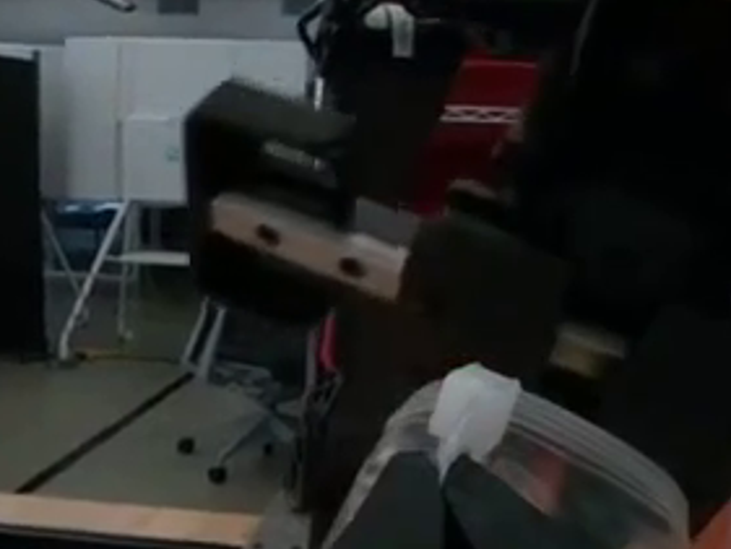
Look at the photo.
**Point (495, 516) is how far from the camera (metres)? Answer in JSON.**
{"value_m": 0.08}

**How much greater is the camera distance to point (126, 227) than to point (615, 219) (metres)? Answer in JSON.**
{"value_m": 4.57}

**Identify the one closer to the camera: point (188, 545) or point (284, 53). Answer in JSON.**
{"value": "point (188, 545)"}

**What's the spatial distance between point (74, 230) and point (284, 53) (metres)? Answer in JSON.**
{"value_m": 1.52}

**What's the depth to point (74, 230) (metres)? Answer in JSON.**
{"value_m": 4.72}

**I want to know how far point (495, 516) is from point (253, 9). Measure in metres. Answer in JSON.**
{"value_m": 5.29}

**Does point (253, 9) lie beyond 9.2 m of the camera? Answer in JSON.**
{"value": false}

